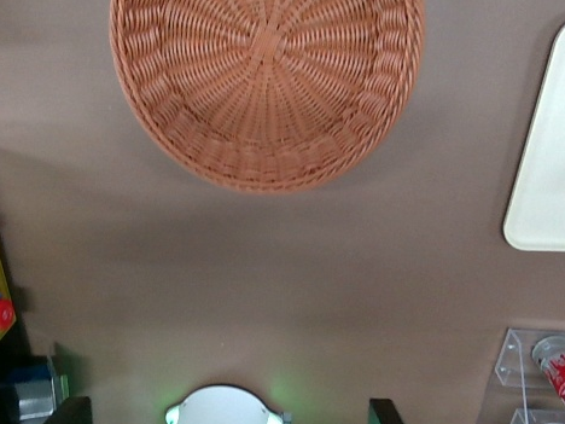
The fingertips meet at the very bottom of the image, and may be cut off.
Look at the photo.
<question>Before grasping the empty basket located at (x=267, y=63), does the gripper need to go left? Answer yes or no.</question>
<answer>No</answer>
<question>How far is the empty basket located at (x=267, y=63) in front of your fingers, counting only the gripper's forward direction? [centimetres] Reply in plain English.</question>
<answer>The along-axis distance from the fingertips to the empty basket located at (x=267, y=63) works out to 35.8 cm.</answer>
